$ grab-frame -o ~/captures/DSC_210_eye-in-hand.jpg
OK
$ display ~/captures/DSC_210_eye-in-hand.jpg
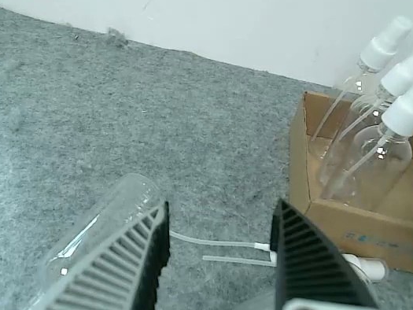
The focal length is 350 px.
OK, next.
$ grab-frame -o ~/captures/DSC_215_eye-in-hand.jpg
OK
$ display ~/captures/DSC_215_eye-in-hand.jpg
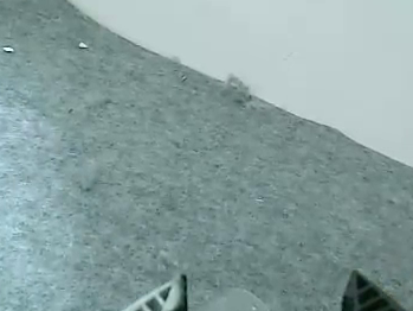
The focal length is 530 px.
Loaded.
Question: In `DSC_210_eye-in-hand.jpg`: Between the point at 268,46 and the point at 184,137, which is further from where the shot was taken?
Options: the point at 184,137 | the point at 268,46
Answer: the point at 268,46

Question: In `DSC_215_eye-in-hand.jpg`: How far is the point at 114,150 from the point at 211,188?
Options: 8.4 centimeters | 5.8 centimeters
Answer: 8.4 centimeters

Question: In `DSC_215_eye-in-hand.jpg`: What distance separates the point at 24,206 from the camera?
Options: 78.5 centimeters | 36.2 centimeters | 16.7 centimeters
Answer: 36.2 centimeters

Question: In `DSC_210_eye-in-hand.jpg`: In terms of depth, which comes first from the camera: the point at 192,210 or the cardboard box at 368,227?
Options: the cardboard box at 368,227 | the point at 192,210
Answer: the cardboard box at 368,227

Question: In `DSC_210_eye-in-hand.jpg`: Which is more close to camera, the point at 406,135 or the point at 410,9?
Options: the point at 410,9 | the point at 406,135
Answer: the point at 406,135

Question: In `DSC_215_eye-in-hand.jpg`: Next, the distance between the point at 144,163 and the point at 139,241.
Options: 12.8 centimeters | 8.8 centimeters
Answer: 8.8 centimeters

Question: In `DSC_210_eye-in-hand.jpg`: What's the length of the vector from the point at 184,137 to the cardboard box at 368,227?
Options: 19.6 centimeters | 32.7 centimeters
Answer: 19.6 centimeters

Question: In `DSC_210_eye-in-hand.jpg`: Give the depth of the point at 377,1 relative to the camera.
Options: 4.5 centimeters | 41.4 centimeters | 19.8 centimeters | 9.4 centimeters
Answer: 41.4 centimeters

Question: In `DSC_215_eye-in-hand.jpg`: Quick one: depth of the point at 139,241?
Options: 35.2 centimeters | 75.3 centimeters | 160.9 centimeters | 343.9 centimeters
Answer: 35.2 centimeters

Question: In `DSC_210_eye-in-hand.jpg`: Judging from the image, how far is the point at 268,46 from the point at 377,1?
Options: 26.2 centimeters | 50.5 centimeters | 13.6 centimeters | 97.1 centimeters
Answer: 13.6 centimeters

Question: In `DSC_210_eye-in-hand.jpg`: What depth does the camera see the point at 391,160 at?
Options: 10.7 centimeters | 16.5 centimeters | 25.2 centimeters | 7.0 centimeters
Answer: 25.2 centimeters

